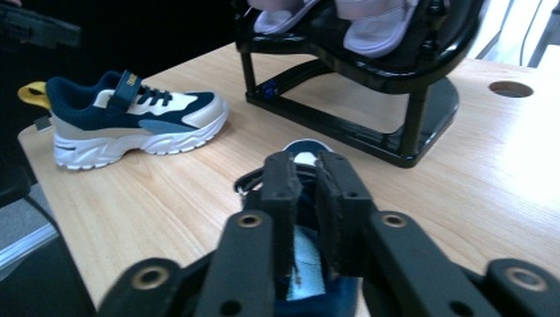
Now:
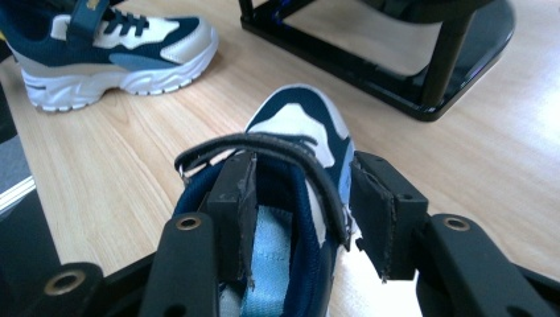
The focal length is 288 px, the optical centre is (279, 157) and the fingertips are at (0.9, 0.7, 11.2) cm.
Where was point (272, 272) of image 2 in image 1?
[309, 274]
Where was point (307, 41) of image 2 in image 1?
[303, 110]
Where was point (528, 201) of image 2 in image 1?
[494, 221]
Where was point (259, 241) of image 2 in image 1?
[296, 250]
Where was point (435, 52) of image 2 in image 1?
[407, 115]
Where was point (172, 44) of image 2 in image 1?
[192, 112]
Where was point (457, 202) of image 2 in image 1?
[442, 226]
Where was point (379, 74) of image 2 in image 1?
[365, 134]
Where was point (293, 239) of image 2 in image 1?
[320, 250]
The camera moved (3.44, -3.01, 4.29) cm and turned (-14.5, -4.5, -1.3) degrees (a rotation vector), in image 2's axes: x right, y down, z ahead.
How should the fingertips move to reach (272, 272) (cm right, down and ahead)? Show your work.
Same point in image 1: (309, 274)
Lens distortion: small
With the camera's turn undone = (309, 274) rotated by (14.5, 4.5, 1.3) degrees = (328, 197)
Shift in y = 197 - 272 = -75 px
Pixels from centre = 197 - 157 = 40 px
Depth = (focal length * move down - pixels from centre * move ahead) / shift = (288 * (-3.01) - 40 * 4.29) / (-75) = (-866.88 - 171.6) / (-75) = -1038.48 / (-75) = 13.8 cm
Right of the camera = (x - centre x) * depth / focal length = (272 - 279) * 13.8 / 288 = -0.3 cm
Down from the camera = (y - centre y) * depth / focal length = (272 - 157) * 13.8 / 288 = 5.5 cm
Offset = (right, down, depth) - fingertips = (-0.3, 5.5, 13.8) - (0.9, 0.7, 11.2) = (-1.2, 4.8, 2.6) cm
Between the fingers? no
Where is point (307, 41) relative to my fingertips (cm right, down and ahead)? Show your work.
Same point in image 1: (303, 110)
Lens distortion: small
With the camera's turn undone = (303, 110) rotated by (14.5, 4.5, 1.3) degrees = (331, 30)
Shift in x = 331 - 307 = 24 px
Pixels from centre = 331 - 279 = 52 px
Depth = (focal length * move right - pixels from centre * move ahead) / shift = (288 * 3.44 - 52 * 4.29) / 24 = (990.72 - 223.08) / 24 = 767.64 / 24 = 32.0 cm
Right of the camera = (x - centre x) * depth / focal length = (307 - 279) * 32.0 / 288 = 3.1 cm
Down from the camera = (y - centre y) * depth / focal length = (41 - 157) * 32.0 / 288 = -12.9 cm
Offset = (right, down, depth) - fingertips = (3.1, -12.9, 32.0) - (0.9, 0.7, 11.2) = (2.2, -13.6, 20.8) cm
Between the fingers? no
